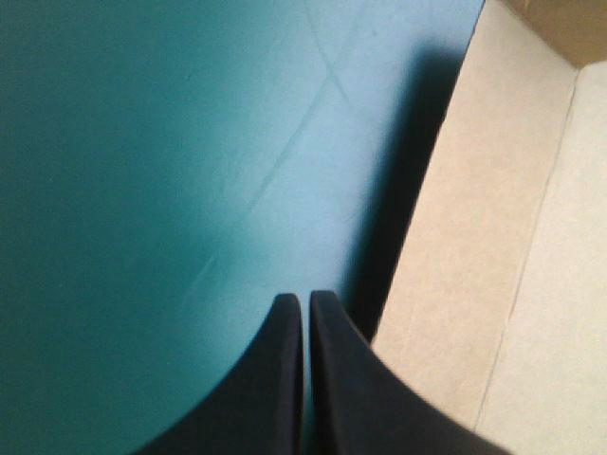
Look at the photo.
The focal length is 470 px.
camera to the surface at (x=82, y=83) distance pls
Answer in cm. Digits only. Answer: 22.3
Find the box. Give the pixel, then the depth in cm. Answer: (x=473, y=237), 27.6 centimetres
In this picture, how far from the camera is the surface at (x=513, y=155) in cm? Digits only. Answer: 28.0
